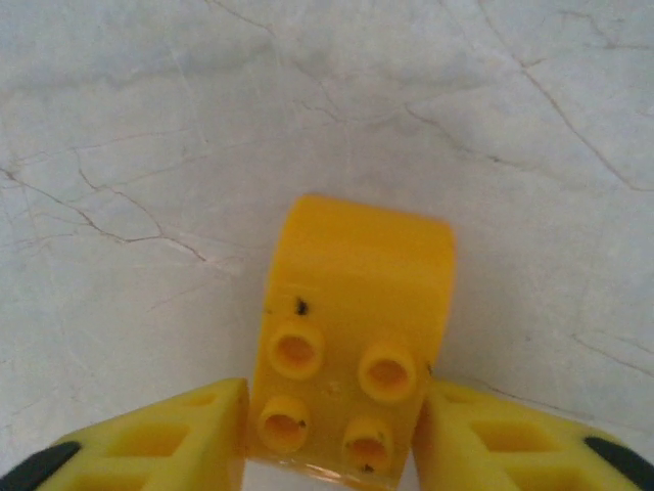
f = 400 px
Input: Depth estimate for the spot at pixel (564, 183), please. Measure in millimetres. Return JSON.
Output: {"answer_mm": 76}
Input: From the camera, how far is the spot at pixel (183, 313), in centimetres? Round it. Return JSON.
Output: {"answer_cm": 10}
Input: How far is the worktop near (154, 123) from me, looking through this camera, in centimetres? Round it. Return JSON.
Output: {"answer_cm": 9}
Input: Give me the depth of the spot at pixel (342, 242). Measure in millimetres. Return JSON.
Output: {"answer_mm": 68}
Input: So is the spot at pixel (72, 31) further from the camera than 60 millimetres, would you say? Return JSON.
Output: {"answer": true}
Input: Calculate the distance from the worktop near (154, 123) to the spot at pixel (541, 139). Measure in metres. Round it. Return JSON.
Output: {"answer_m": 0.08}
